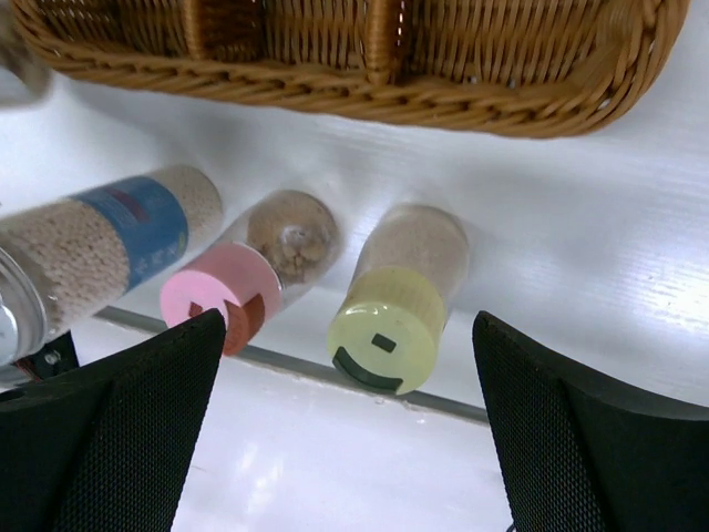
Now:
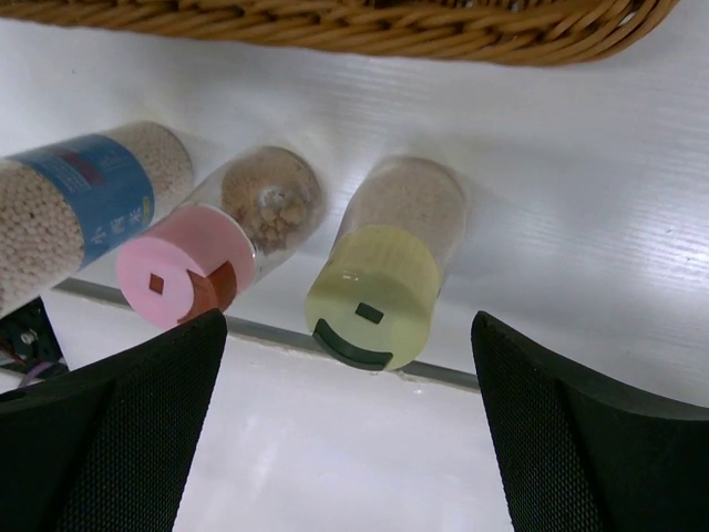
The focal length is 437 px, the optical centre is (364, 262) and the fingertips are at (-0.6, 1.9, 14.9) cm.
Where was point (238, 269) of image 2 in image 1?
[267, 301]
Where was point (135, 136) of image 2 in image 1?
[175, 179]
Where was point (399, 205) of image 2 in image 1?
[409, 247]
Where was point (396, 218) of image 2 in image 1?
[406, 259]
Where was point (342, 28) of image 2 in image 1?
[367, 101]
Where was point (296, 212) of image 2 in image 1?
[315, 250]
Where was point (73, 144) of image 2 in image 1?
[125, 186]
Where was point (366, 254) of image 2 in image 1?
[381, 291]
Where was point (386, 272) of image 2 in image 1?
[398, 307]
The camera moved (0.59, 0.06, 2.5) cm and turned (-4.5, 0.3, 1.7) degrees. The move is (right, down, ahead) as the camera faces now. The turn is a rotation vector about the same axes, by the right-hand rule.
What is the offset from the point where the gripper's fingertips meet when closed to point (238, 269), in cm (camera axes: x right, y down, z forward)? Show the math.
Same point in image 1: (267, 301)
Lens distortion: small
Without the rotation = (267, 301) rotated by (4.5, -0.3, -1.7) degrees = (266, 269)
Disparity in x = 266 − 238 = 28 px
Pixels from centre = 266 − 364 = -98 px
Depth = (focal length × move right − pixels from centre × move ahead) / disparity = (437 × 0.59 − (-98) × 2.5) / 28 = (257.83 − (-245)) / 28 = 502.83 / 28 = 18.0 cm
Right of the camera = (x − centre x) × depth / focal length = (238 − 364) × 18.0 / 437 = -5.2 cm
Down from the camera = (y − centre y) × depth / focal length = (269 − 262) × 18.0 / 437 = 0.3 cm
Offset = (right, down, depth) − fingertips = (-5.2, 0.3, 18.0) − (-0.6, 1.9, 14.9) = (-4.6, -1.6, 3.1) cm
Between the fingers? no
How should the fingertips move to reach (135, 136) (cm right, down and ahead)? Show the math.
Same point in image 1: (175, 179)
Lens distortion: small
Without the rotation = (175, 179) rotated by (4.5, -0.3, -1.7) degrees = (166, 148)
Disparity in x = 166 − 135 = 31 px
Pixels from centre = 166 − 364 = -198 px
Depth = (focal length × move right − pixels from centre × move ahead) / disparity = (437 × 0.59 − (-198) × 2.5) / 31 = (257.83 − (-495)) / 31 = 752.83 / 31 = 24.3 cm
Right of the camera ≈ -12.9 cm
Down from the camera ≈ -7.1 cm
Offset = (right, down, depth) − fingertips = (-12.9, -7.1, 24.3) − (-0.6, 1.9, 14.9) = (-12.3, -9.0, 9.4) cm
Between the fingers? no
